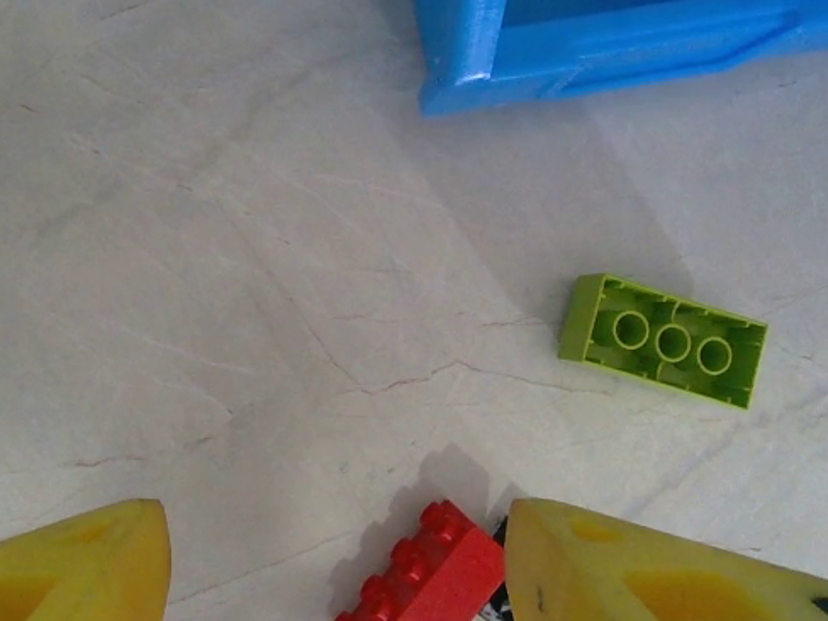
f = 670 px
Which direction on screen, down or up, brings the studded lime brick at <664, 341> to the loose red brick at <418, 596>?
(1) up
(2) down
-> (2) down
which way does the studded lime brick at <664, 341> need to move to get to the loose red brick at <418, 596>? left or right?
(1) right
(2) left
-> (2) left
